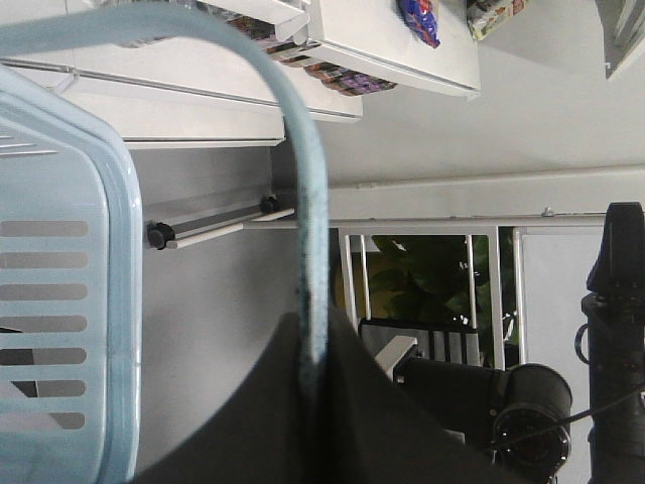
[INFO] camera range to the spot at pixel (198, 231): 135.9 cm
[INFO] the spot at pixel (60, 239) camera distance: 27.1 cm
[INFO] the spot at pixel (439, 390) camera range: 45.3 cm
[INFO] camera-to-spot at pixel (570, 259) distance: 107.4 cm
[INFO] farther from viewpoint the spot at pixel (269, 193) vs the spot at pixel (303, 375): the spot at pixel (269, 193)
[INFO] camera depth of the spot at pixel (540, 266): 110.3 cm
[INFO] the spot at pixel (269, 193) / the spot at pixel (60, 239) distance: 149.5 cm
